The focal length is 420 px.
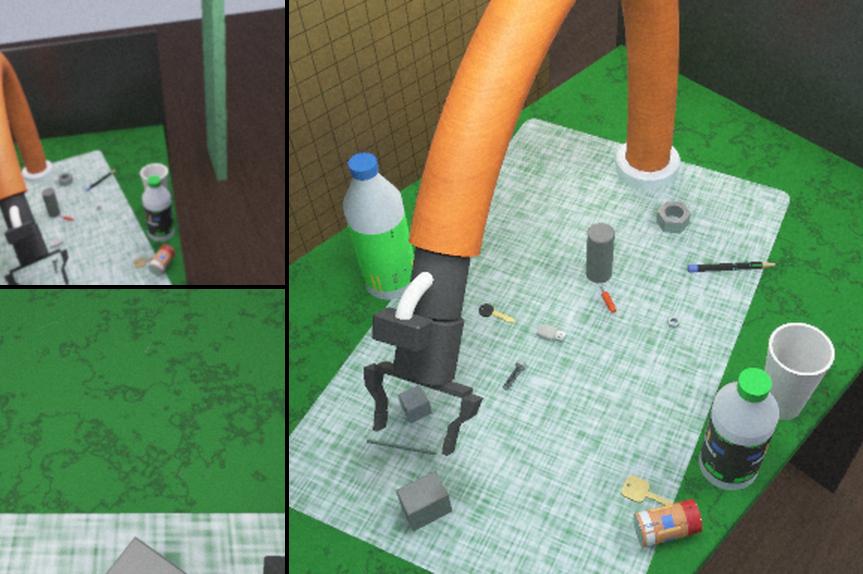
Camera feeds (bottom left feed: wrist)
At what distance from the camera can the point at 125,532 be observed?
0.234 meters

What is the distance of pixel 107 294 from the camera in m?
0.351

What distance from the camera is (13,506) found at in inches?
9.78

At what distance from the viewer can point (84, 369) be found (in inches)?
12.06

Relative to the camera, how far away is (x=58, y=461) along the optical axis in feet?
0.866

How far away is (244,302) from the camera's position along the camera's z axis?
0.335 metres

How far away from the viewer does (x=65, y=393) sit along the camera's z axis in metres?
0.295

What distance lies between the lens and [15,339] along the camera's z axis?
12.92 inches

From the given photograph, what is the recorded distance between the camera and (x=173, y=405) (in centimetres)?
28.3
